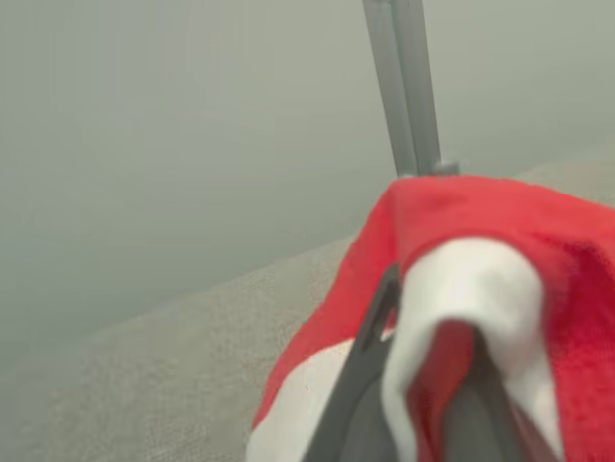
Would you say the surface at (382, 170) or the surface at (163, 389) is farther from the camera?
The surface at (382, 170) is the more distant one.
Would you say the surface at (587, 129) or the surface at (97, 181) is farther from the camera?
The surface at (587, 129) is the more distant one.
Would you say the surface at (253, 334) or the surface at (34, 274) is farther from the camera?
The surface at (34, 274) is the more distant one.
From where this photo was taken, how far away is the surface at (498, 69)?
That's 24.9 in.
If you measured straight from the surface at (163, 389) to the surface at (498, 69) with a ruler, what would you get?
I get 22.3 in.
